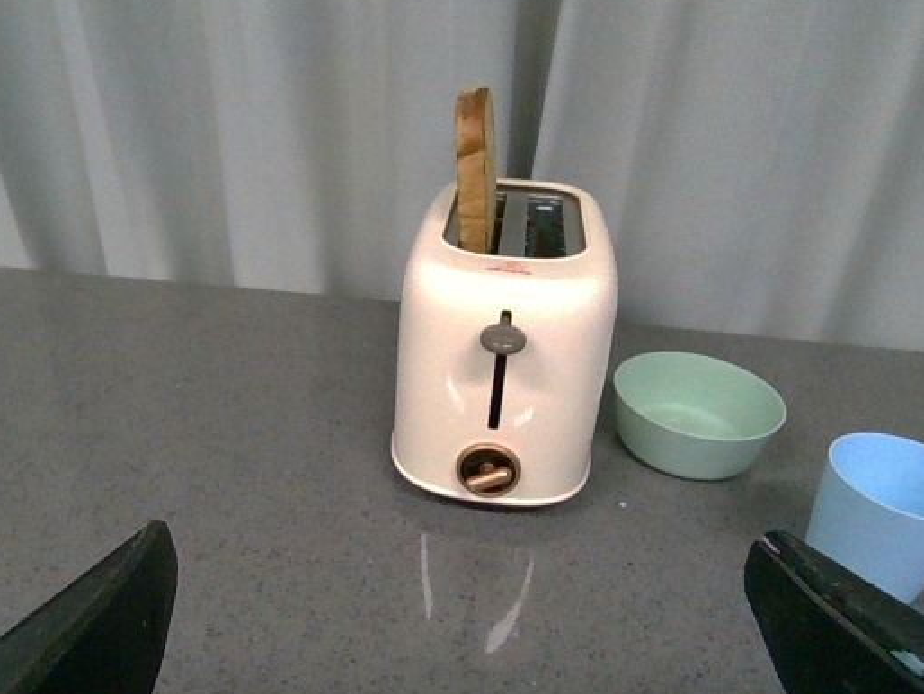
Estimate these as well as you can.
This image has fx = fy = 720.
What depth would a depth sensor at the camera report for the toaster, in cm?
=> 37.4 cm
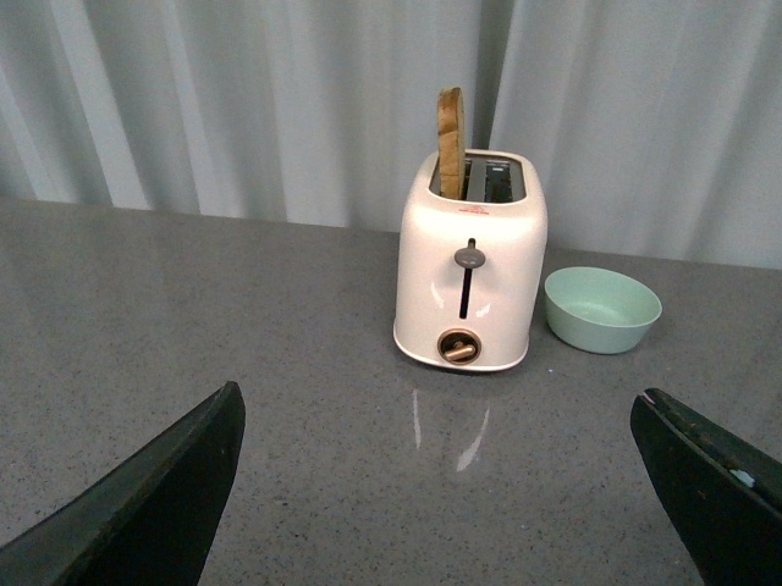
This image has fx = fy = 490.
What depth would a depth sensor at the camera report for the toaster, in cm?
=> 37.5 cm
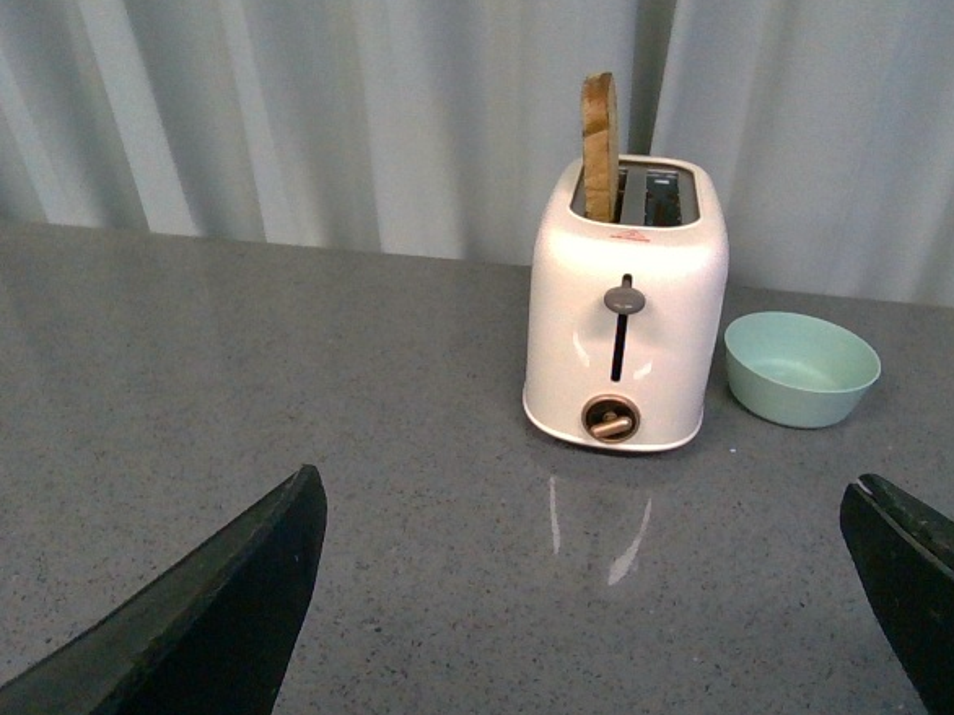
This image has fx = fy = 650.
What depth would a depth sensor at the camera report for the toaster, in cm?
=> 37.3 cm
